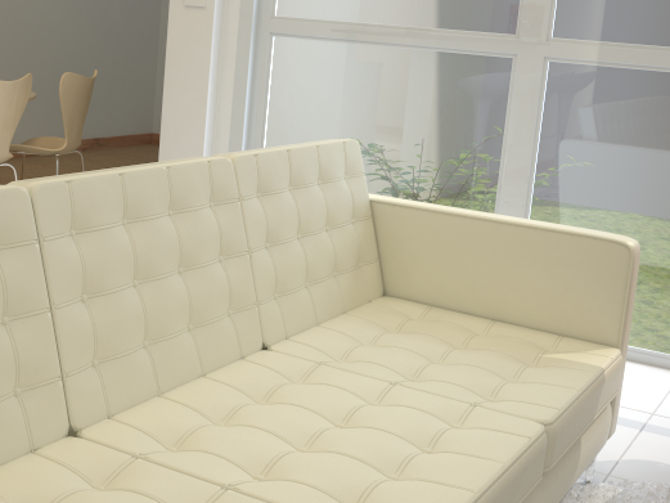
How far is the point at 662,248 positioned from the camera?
4738 millimetres

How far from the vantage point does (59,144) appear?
6375 millimetres

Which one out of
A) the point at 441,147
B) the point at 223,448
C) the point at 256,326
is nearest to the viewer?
the point at 223,448

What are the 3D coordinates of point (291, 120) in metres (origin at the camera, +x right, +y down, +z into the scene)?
(-0.21, -0.62, 5.36)

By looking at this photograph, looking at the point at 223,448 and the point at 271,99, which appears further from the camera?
the point at 271,99

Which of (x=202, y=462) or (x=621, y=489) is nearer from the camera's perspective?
(x=202, y=462)

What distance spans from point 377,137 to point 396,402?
2.67m

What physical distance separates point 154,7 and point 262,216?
7.68 m

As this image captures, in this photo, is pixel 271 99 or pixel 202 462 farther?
pixel 271 99

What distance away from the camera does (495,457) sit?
2.37m

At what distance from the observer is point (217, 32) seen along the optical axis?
5.33 metres

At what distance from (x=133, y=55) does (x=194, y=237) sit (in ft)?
25.3

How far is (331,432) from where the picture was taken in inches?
94.4

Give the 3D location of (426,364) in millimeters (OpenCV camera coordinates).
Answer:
(228, 285, 2942)

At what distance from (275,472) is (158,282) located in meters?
0.56

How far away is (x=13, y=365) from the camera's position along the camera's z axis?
2070 millimetres

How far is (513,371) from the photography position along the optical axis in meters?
3.00

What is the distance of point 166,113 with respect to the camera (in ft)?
17.9

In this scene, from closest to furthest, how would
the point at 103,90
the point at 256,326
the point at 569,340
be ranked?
the point at 256,326 < the point at 569,340 < the point at 103,90

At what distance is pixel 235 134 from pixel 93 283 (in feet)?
10.4

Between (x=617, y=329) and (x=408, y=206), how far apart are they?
27.6 inches

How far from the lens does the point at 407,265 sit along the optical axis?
140 inches

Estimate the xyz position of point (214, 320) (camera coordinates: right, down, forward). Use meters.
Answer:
(-0.29, 0.17, 2.70)
